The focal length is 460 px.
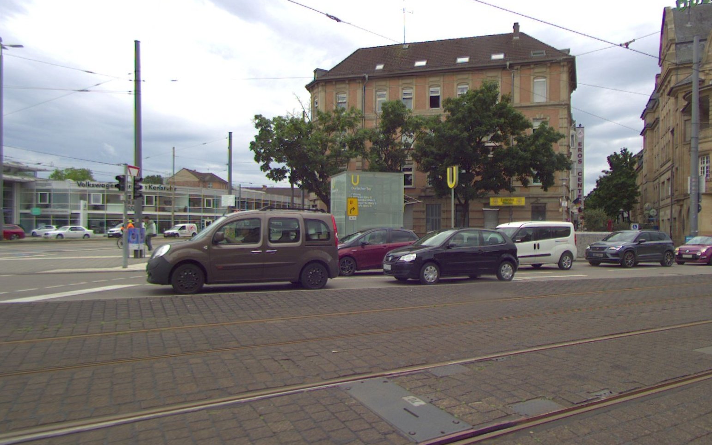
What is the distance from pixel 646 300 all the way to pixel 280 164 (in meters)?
33.5

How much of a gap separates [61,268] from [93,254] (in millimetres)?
4795

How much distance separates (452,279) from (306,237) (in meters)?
4.15

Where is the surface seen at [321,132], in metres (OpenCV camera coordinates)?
(-2.81, -7.19, 37.68)

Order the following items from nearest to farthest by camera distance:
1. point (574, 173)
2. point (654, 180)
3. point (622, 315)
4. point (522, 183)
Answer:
point (622, 315), point (522, 183), point (574, 173), point (654, 180)

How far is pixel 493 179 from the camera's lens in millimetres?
32863

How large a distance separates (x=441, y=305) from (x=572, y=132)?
4572cm

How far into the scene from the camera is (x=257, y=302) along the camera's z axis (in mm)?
8012

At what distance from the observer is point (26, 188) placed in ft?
208

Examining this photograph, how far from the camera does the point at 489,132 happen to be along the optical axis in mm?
33842

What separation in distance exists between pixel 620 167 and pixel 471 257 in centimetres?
6160

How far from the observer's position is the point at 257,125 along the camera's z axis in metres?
37.6

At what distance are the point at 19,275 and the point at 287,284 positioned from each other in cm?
770

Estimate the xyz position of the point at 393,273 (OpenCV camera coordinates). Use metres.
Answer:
(1.01, 1.32, 12.28)

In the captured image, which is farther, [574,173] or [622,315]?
[574,173]

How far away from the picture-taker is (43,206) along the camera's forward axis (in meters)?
61.9

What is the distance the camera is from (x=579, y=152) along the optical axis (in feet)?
154

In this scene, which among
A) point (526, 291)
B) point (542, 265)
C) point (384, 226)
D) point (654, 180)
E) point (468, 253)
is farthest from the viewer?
point (654, 180)

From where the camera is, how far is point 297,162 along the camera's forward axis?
35.3 metres

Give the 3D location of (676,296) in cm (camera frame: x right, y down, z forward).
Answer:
(674, 149, 943)

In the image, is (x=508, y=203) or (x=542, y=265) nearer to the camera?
(x=542, y=265)

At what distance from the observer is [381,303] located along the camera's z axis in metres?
8.20

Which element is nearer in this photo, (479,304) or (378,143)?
(479,304)
